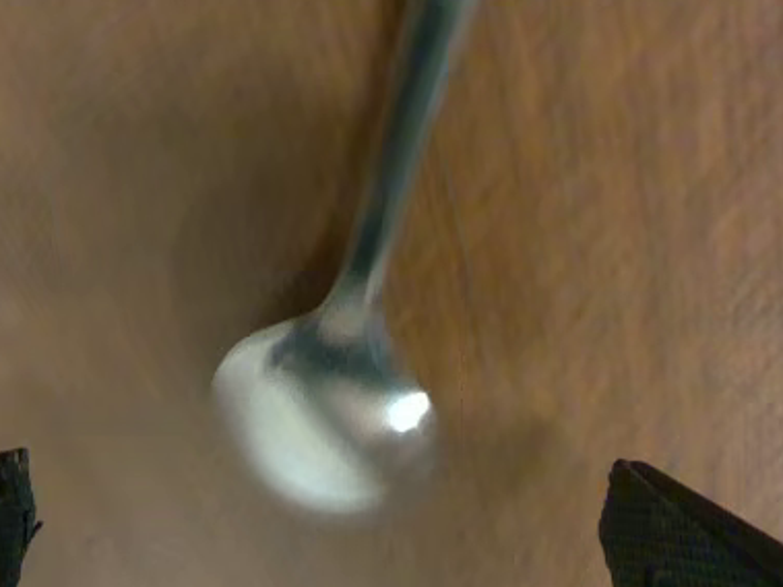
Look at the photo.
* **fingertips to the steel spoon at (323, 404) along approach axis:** 30 mm
